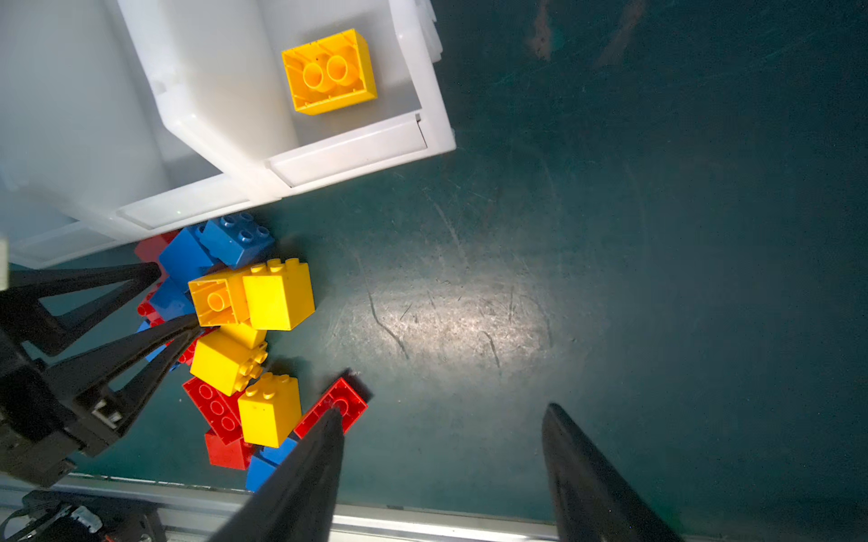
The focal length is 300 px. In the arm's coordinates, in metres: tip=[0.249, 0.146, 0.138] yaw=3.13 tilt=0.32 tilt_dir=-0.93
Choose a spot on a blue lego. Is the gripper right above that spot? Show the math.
Blue lego: pixel (236, 240)
Where the gripper would land: (467, 290)
Offset right in the picture ≈ -0.159 m
Offset up in the picture ≈ 0.034 m
Picture right, in the arm's axes = (cos(yaw), sin(yaw)) = (cos(3.13), sin(3.13)) = (-1.000, 0.012)
Picture up, in the arm's axes = (-sin(yaw), cos(yaw)) = (-0.012, -1.000)
Move = offset right × picture right + offset up × picture up = -0.159 × (-1.000, 0.012) + 0.034 × (-0.012, -1.000) = (0.159, -0.036) m
Target = tip + move = (0.249, 0.146) + (0.159, -0.036) = (0.408, 0.110) m
Length of the move = √(0.159² + (-0.036)²) = 0.163 m
Lined up (within 0.02 m)? 0.163 ≥ 0.02, so no
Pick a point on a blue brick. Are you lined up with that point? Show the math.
Blue brick: pixel (170, 300)
Where the gripper would land: (467, 290)
Offset right in the picture ≈ -0.223 m
Offset up in the picture ≈ -0.012 m
Picture right, in the arm's axes = (cos(yaw), sin(yaw)) = (cos(3.13), sin(3.13)) = (-1.000, 0.012)
Picture up, in the arm's axes = (-sin(yaw), cos(yaw)) = (-0.012, -1.000)
Move = offset right × picture right + offset up × picture up = -0.223 × (-1.000, 0.012) + (-0.012) × (-0.012, -1.000) = (0.223, 0.009) m
Target = tip + move = (0.249, 0.146) + (0.223, 0.009) = (0.472, 0.155) m
Length of the move = √(0.223² + 0.009²) = 0.223 m
Lined up (within 0.02 m)? 0.223 ≥ 0.02, so no
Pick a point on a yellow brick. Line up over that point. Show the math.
Yellow brick: pixel (269, 405)
Where the gripper would land: (467, 290)
Offset right in the picture ≈ -0.150 m
Offset up in the picture ≈ -0.090 m
Picture right, in the arm's axes = (cos(yaw), sin(yaw)) = (cos(3.13), sin(3.13)) = (-1.000, 0.012)
Picture up, in the arm's axes = (-sin(yaw), cos(yaw)) = (-0.012, -1.000)
Move = offset right × picture right + offset up × picture up = -0.150 × (-1.000, 0.012) + (-0.090) × (-0.012, -1.000) = (0.151, 0.088) m
Target = tip + move = (0.249, 0.146) + (0.151, 0.088) = (0.400, 0.234) m
Length of the move = √(0.151² + 0.088²) = 0.175 m
Lined up already (within 0.02 m)? 0.175 ≥ 0.02, so no
